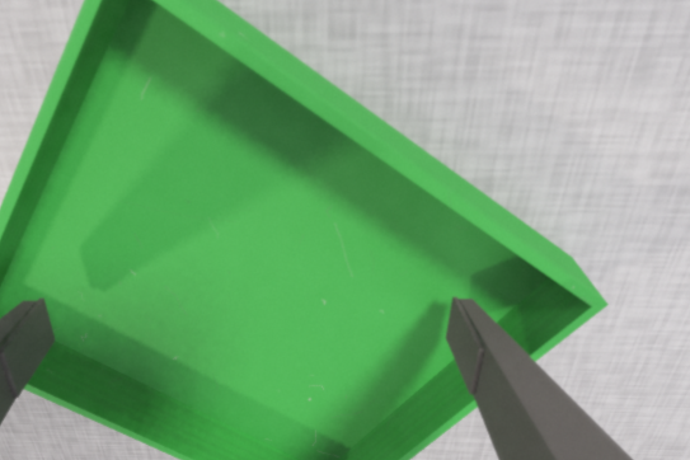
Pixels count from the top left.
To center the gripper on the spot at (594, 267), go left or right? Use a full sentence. In the photo, the spot at (594, 267) is found to the right of the gripper.
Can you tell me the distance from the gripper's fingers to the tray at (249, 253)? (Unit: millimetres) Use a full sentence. From the fingertips, the distance to the tray comes to 16 mm.
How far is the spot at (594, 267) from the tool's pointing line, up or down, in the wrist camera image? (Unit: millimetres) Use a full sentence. To line the gripper up with the spot at (594, 267) in its own frame, it must move 11 mm up.
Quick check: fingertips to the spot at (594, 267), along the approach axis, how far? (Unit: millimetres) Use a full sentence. The fingertips would draw level with the spot at (594, 267) after a forward move of 6 mm.
